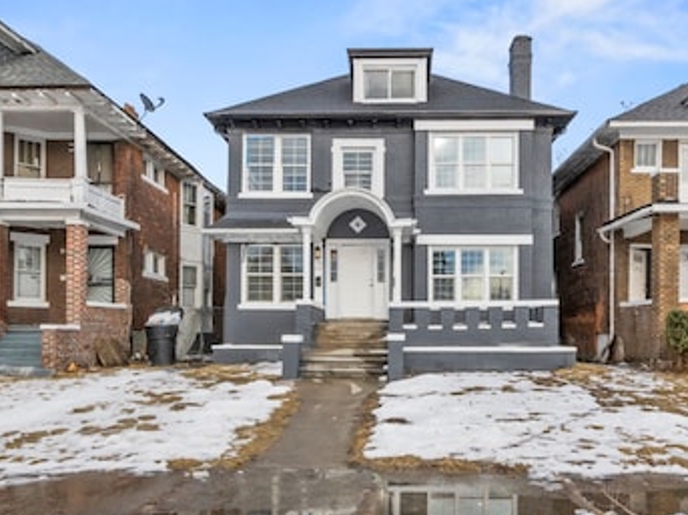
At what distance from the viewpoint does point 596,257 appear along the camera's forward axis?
18.2 m

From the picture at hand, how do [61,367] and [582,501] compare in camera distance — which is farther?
[61,367]

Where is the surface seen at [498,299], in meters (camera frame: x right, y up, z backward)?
(4.52, -1.26, -16.06)

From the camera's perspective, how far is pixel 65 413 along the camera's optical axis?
911cm

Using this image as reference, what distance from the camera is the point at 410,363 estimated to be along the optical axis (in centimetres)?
1356

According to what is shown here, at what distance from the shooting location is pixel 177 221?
78.9ft

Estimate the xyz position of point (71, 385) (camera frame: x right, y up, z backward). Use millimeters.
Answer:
(-5817, -2807, -12268)

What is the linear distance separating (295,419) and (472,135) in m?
11.1

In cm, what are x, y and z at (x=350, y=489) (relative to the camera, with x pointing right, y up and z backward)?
(7, -227, -528)

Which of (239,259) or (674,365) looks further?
(239,259)

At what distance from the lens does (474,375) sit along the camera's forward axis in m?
12.6

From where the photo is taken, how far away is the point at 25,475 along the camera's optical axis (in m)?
5.90

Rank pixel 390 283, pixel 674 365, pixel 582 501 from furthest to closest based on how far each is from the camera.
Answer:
pixel 390 283, pixel 674 365, pixel 582 501

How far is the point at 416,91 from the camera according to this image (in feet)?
57.0

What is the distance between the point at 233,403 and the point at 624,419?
621cm

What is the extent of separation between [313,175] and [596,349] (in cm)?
1049

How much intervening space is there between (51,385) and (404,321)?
327 inches

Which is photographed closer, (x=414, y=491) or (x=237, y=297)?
(x=414, y=491)

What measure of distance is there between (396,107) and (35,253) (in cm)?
1210

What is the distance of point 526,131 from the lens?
16.5m

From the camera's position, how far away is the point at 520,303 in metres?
14.0

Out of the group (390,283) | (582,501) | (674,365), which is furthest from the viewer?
(390,283)

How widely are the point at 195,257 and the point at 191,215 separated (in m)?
1.97
